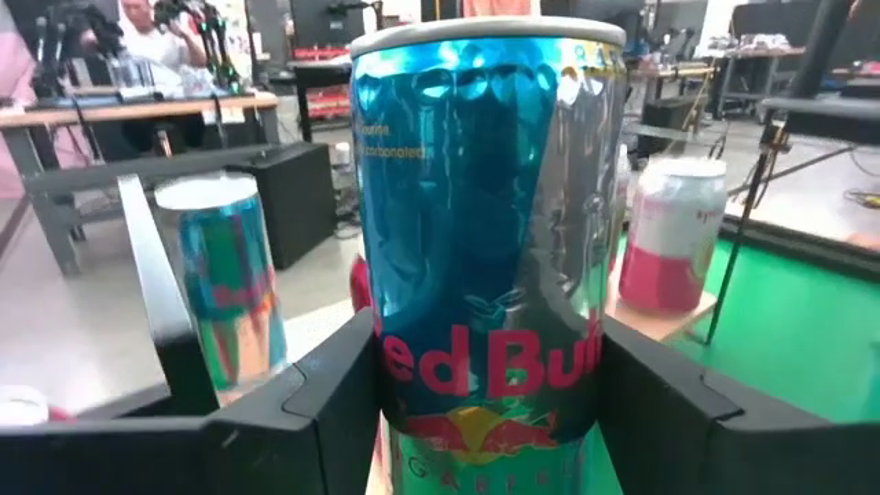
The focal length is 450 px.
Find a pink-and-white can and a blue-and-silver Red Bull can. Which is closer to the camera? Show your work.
Pink-and-white can: at (670, 234), depth: about 33.3 cm
Blue-and-silver Red Bull can: at (481, 206), depth: about 6.8 cm
Depths: 6.8 < 33.3
Closer: blue-and-silver Red Bull can
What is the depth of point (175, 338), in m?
0.13
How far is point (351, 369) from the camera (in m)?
0.07
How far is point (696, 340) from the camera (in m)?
0.41
